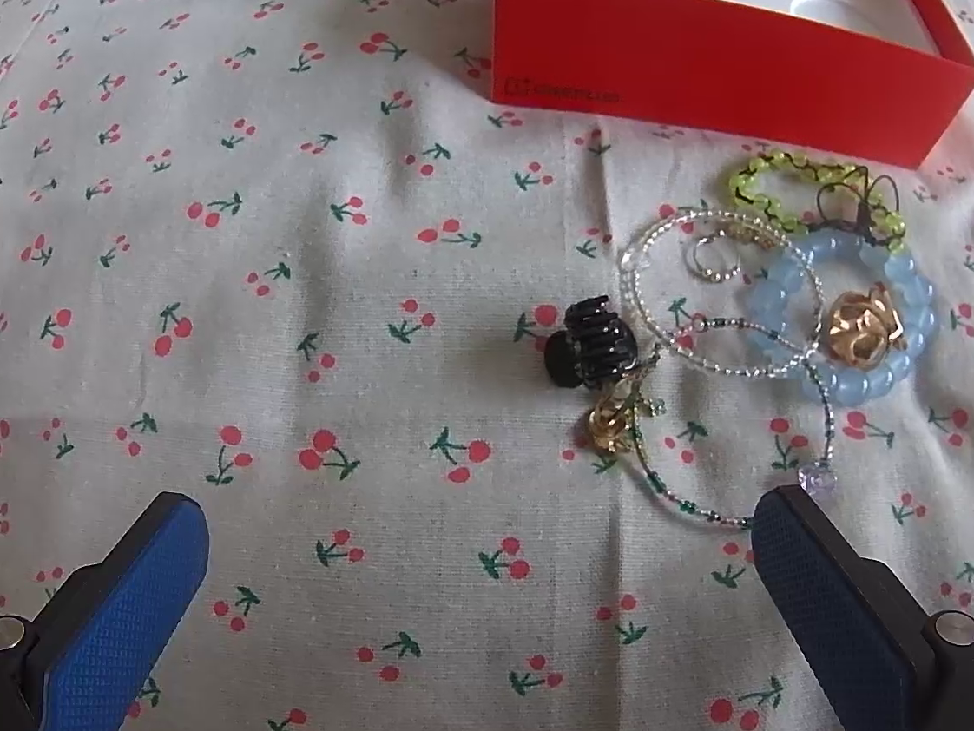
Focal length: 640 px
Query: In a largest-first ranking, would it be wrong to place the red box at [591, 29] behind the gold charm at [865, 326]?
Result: yes
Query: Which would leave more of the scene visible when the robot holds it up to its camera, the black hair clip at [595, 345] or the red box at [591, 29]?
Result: the black hair clip
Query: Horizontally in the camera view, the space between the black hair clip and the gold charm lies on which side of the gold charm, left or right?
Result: left
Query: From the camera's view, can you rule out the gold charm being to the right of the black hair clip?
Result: no
